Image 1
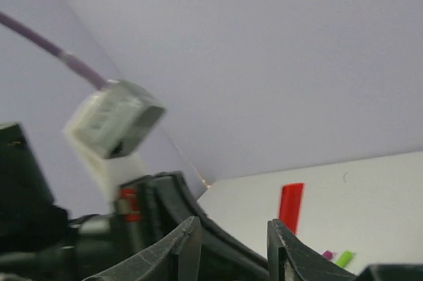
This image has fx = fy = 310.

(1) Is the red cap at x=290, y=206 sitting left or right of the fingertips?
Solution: Right.
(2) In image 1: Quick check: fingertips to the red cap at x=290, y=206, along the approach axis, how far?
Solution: 0.038 meters.
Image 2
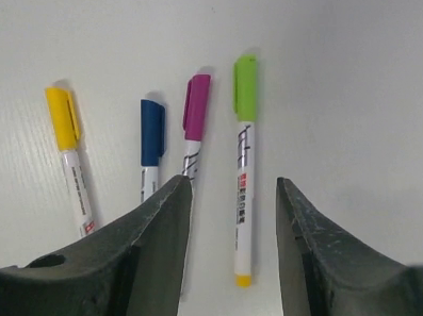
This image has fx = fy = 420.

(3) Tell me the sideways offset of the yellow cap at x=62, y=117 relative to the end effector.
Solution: 0.121 meters to the left.
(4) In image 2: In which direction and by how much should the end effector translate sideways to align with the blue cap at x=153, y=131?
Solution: 0.062 meters to the left.
